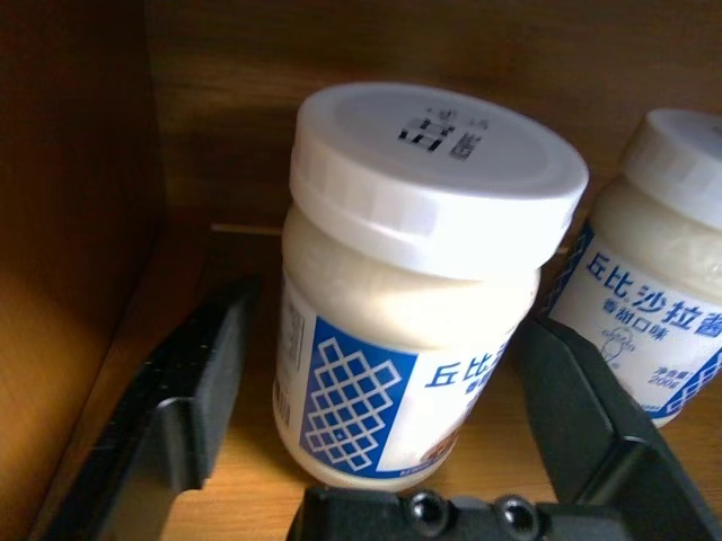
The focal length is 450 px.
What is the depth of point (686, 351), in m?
0.117
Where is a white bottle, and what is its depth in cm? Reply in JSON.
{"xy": [434, 196], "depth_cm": 6.5}
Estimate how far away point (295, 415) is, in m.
0.111
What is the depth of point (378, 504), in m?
0.060
